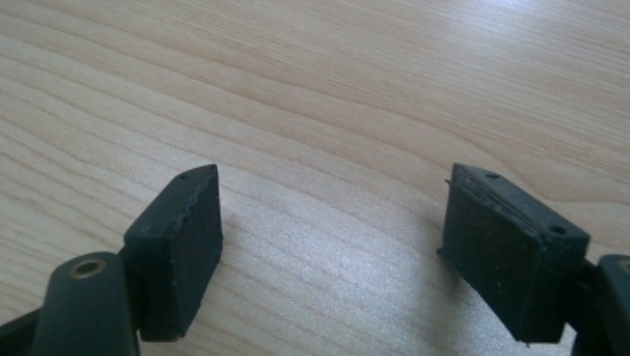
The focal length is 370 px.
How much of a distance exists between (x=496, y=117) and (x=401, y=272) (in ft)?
0.220

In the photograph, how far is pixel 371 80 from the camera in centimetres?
13.7

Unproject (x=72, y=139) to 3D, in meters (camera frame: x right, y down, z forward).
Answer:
(-0.083, -0.013, 0.122)

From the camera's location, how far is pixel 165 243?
0.062 metres

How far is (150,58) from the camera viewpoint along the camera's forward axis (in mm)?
141

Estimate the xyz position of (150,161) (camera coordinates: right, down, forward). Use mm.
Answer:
(-54, -5, 119)

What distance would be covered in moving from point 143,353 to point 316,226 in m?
0.055

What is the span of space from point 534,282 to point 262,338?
0.063 metres

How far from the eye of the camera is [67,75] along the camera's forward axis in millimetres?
136

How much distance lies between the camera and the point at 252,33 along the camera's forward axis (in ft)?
0.487

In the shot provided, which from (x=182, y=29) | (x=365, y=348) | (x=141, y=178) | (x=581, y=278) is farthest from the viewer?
(x=182, y=29)

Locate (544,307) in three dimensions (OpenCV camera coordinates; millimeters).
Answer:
(40, 23, 67)

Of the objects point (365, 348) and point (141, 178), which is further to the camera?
point (141, 178)

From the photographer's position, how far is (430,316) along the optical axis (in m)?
0.098

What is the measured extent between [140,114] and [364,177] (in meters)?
0.081

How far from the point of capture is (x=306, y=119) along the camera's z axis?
12.8 cm

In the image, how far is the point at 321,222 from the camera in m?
0.110

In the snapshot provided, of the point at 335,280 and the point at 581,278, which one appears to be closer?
the point at 581,278

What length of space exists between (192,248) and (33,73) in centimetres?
11.8

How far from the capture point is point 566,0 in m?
0.162

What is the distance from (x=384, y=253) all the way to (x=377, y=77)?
6.8 centimetres

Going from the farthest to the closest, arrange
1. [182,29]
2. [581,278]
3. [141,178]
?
[182,29] > [141,178] > [581,278]
